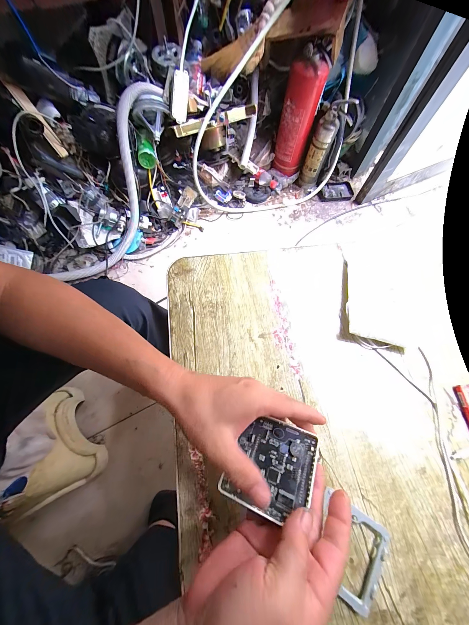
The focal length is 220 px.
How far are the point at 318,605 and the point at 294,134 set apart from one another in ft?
4.281

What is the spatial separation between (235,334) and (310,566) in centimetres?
25.7

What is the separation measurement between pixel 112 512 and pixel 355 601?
67.1 centimetres

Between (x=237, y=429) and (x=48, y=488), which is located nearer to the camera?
(x=237, y=429)

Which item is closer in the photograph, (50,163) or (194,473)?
(194,473)

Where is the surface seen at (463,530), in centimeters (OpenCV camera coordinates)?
(28.3, 27.1, 27.3)

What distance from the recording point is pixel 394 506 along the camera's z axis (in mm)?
280

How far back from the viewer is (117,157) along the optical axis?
862mm

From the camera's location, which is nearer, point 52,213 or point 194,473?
point 194,473

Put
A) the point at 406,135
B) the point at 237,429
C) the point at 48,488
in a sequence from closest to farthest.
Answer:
the point at 237,429
the point at 48,488
the point at 406,135

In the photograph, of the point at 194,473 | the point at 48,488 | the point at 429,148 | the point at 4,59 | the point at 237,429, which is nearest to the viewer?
the point at 237,429

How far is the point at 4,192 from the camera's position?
2.631 feet

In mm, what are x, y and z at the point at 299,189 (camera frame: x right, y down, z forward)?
(348, -656, 1173)

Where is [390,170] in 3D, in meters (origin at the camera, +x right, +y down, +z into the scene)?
(0.708, -0.642, 0.998)

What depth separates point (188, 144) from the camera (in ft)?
2.964

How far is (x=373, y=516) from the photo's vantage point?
275 mm

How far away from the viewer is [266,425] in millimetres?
259

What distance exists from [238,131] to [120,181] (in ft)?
1.866

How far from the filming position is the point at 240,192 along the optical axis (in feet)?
3.637

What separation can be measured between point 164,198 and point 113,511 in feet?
3.772

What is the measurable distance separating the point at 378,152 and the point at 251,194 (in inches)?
26.89

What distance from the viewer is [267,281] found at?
40.3 cm

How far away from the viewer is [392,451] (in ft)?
1.003
